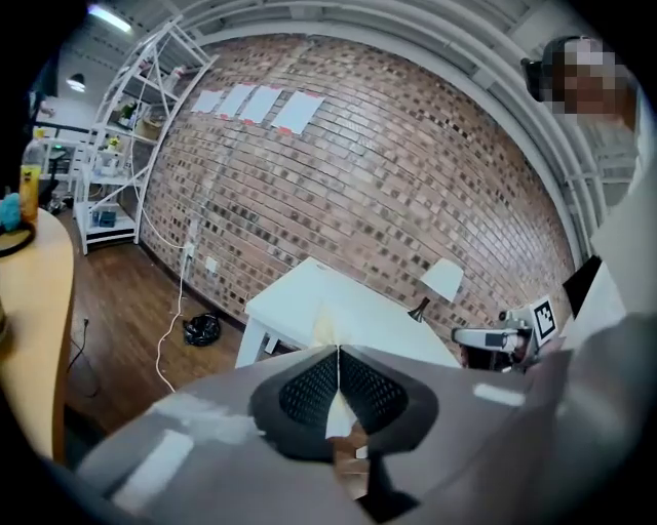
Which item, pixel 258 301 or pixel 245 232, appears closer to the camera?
pixel 258 301

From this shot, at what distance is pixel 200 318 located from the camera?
0.796 m

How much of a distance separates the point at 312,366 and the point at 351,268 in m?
0.798

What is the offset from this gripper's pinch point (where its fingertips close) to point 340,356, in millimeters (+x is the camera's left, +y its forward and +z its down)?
(2, -4, 12)

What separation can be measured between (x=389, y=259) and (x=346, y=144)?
2.278ft

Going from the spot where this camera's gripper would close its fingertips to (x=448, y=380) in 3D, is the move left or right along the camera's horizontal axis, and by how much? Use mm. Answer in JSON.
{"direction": "right", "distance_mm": 40}

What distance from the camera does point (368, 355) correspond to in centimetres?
9.5

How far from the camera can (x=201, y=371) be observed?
60.5cm

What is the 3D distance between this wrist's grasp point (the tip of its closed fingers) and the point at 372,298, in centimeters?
65.5

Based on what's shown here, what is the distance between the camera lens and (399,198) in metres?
0.766

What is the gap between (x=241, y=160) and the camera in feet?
2.507

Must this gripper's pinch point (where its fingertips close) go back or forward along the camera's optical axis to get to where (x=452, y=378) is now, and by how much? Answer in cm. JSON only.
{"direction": "back", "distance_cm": 6.3}

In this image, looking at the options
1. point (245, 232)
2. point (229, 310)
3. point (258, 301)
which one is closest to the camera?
point (258, 301)

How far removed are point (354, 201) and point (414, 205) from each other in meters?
0.334

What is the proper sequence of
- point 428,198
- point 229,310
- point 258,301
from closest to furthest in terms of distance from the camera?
point 258,301, point 428,198, point 229,310

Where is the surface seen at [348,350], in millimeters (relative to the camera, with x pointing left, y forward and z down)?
(-12, 103, 59)

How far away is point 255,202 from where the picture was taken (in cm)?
81.8

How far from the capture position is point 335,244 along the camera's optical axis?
0.845 meters

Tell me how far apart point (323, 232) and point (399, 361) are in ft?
2.623

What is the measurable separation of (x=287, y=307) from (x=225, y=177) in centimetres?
98.2

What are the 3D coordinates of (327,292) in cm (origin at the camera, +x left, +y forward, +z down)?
(1.5, 53.9, 8.8)

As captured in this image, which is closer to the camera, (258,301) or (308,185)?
(258,301)

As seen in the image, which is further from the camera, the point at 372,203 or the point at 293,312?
the point at 372,203

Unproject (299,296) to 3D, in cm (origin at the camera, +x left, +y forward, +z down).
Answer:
(9.1, 42.1, 8.1)

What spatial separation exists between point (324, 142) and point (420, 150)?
0.547m

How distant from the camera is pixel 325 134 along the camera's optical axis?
2.335 ft

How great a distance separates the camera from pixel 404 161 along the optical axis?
0.717 m
